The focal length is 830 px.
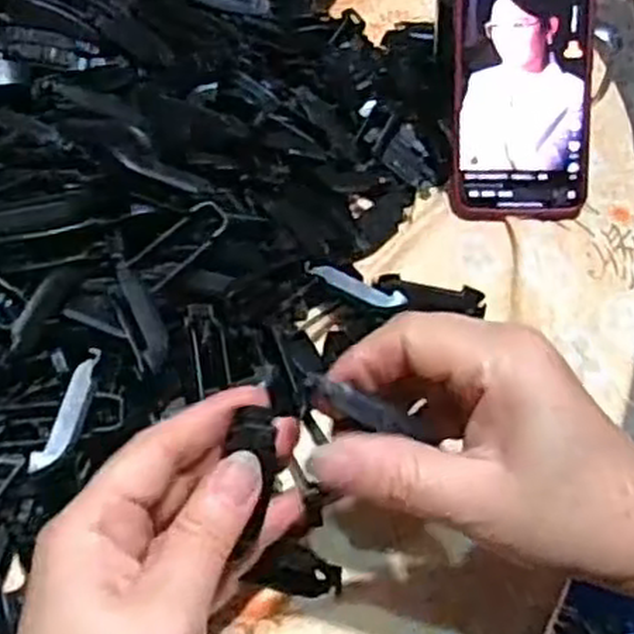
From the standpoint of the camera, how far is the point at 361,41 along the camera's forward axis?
559 mm

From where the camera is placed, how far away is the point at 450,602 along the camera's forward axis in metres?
0.338

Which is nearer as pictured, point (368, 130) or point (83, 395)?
point (83, 395)

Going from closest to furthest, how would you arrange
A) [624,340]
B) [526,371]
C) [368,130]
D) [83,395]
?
1. [526,371]
2. [83,395]
3. [624,340]
4. [368,130]

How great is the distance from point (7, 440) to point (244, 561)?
11.5 centimetres

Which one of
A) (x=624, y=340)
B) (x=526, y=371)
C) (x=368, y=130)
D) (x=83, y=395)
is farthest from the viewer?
(x=368, y=130)

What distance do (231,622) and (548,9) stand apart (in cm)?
33.8

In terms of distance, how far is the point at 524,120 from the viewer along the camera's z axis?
45.2 centimetres

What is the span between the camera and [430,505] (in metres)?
0.259

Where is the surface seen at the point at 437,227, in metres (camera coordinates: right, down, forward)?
(0.068, -0.051, 0.466)

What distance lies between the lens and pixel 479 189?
1.522 feet

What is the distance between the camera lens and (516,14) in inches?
17.17

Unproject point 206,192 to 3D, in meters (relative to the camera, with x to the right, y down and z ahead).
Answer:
(-0.051, -0.058, 0.387)

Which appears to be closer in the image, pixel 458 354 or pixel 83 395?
pixel 458 354

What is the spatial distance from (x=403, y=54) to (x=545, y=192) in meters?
0.176

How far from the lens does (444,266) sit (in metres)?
0.447

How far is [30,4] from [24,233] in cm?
12.9

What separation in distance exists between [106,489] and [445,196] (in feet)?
0.907

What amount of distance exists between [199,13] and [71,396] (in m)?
0.231

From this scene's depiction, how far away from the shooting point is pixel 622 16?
7.025 feet

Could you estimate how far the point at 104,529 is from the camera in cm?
26.5

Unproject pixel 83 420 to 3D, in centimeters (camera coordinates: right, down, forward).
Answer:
(-9.1, 3.9, 35.0)

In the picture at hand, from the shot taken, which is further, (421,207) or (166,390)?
(421,207)
